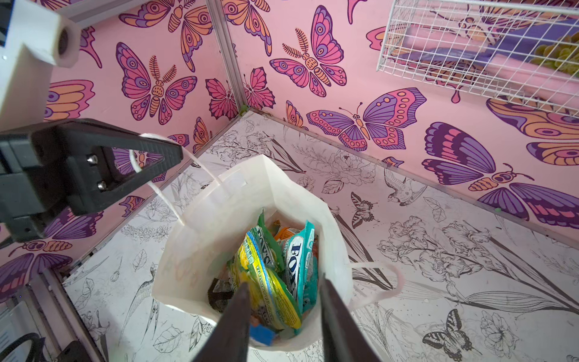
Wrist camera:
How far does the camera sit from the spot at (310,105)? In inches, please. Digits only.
25.7
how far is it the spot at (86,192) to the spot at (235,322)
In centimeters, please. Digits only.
16.9
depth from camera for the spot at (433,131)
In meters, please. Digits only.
0.485
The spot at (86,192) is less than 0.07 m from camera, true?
no
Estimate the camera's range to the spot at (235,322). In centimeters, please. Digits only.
7.0
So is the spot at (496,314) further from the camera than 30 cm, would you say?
yes
